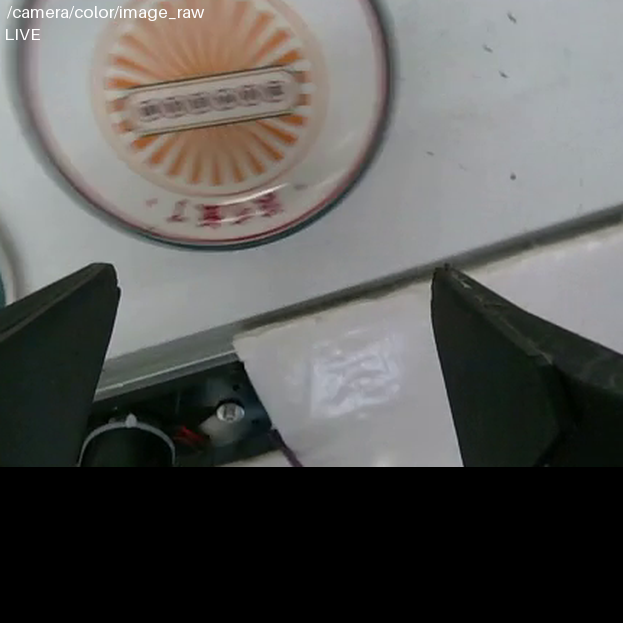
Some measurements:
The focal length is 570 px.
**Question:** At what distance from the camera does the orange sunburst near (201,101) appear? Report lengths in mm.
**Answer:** Approx. 290 mm.

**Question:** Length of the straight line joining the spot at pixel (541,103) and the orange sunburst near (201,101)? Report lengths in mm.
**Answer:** Approx. 184 mm.

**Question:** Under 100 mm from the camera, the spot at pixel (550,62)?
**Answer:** No.

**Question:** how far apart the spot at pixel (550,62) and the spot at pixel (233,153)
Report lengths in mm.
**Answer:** Approx. 174 mm.

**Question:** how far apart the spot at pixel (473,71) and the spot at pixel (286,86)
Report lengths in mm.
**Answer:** Approx. 98 mm.

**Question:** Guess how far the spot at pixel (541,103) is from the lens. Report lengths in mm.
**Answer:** Approx. 311 mm.

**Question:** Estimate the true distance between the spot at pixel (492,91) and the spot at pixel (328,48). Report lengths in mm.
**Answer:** Approx. 92 mm.

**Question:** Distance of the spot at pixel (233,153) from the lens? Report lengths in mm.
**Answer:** Approx. 306 mm.

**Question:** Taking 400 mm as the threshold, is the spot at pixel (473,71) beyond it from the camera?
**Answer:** No.

